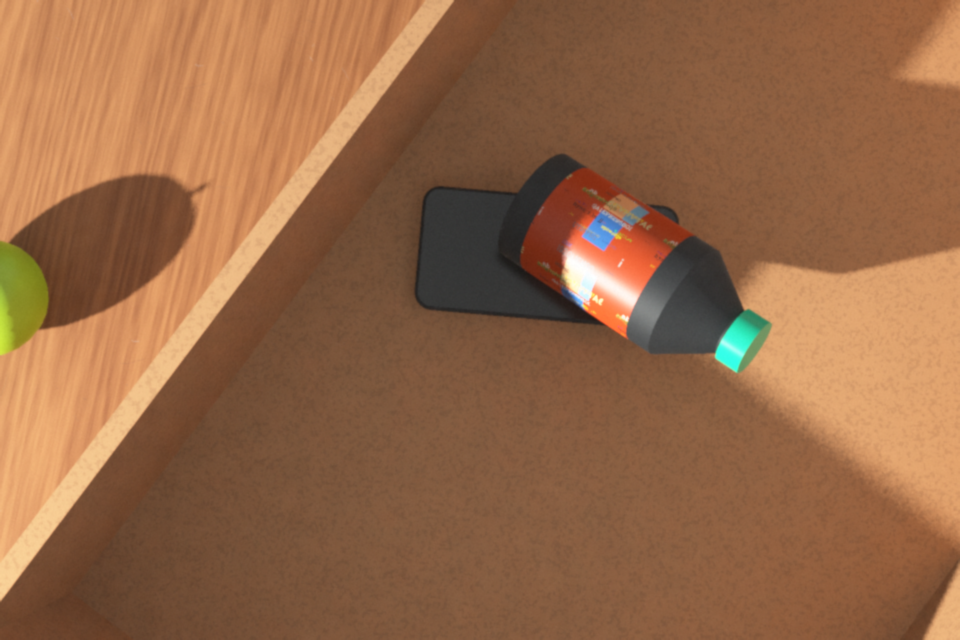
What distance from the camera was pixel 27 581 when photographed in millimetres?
680

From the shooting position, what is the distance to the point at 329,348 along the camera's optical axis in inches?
32.51

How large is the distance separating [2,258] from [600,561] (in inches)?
14.13

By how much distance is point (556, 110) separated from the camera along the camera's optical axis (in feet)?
2.728

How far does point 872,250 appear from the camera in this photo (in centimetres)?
82.8

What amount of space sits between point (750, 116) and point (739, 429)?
0.174 metres

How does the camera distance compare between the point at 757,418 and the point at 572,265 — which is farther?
the point at 757,418

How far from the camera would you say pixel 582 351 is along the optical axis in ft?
2.708

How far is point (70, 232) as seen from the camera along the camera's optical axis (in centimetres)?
83.2

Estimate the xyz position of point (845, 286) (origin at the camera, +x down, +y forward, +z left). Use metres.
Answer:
(-0.019, 0.827, -0.203)

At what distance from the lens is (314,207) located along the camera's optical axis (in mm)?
698

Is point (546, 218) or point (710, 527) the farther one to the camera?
point (710, 527)

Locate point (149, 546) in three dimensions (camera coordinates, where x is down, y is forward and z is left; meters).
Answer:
(0.125, 0.821, 0.182)

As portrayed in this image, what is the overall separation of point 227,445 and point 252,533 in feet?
0.165

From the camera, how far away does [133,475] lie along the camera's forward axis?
2.446 ft

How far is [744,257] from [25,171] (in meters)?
0.403

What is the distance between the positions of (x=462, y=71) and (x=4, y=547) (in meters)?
0.365

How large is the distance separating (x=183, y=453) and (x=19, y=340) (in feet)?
0.351

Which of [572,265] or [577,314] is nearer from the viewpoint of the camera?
[572,265]

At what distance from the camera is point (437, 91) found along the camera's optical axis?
31.30 inches

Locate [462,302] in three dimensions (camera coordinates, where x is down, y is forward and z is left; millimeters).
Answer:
(-10, 819, 10)
